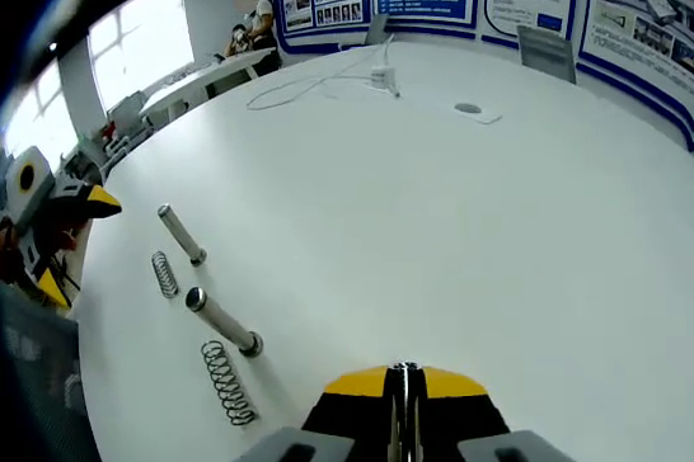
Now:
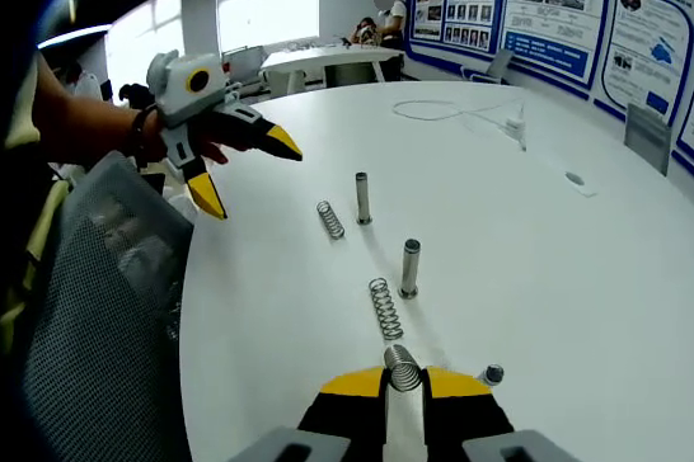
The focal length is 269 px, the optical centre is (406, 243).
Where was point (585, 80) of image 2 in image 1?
[468, 20]
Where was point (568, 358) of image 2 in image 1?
[520, 371]
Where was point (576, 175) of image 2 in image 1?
[469, 104]
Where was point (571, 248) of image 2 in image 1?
[481, 194]
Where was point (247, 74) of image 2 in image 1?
[133, 124]
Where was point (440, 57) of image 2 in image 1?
[316, 42]
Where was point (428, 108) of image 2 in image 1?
[285, 91]
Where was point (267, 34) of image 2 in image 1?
[145, 77]
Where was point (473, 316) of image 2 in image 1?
[344, 358]
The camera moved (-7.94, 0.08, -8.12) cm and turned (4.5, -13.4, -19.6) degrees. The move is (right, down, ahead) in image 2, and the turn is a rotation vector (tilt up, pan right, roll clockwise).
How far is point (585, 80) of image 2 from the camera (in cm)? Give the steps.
In image 1: (468, 20)
Lens distortion: too large to triangulate
Depth ≈ 152.1 cm
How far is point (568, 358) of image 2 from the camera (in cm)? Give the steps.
In image 1: (520, 371)
Lens distortion: too large to triangulate
Depth ≈ 18.5 cm
